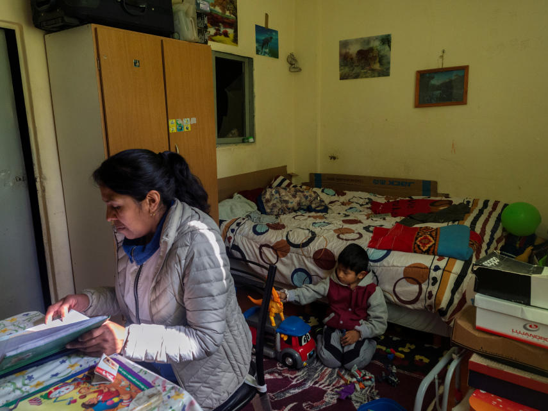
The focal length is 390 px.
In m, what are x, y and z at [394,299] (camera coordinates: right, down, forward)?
(0.74, 0.58, 2.42)

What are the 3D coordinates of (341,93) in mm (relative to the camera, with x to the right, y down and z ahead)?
(775, -1272, 4458)

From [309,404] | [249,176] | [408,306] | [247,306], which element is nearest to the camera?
[309,404]

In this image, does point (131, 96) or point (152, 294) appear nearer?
point (152, 294)

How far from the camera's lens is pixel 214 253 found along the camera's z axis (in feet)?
3.91

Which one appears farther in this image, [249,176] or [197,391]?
[249,176]

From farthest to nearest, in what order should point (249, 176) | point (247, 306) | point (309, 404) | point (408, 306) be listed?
point (249, 176), point (247, 306), point (408, 306), point (309, 404)

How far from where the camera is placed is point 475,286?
1394 millimetres

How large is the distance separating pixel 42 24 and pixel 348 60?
313 centimetres

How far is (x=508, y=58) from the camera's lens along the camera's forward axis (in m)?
3.63

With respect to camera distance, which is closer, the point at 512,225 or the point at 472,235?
the point at 472,235

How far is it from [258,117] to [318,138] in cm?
90

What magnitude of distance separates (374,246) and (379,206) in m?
1.01

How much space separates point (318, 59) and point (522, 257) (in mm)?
2931

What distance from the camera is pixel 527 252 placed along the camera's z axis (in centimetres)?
303

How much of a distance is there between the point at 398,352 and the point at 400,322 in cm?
19

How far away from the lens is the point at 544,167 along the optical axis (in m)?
3.61

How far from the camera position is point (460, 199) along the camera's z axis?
3.60 m

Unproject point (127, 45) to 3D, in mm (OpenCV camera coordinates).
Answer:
(-828, -903, 2196)

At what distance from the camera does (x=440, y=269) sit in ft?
7.53

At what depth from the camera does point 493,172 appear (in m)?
3.83

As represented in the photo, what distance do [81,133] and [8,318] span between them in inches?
48.2

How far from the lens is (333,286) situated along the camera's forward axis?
2.46 metres
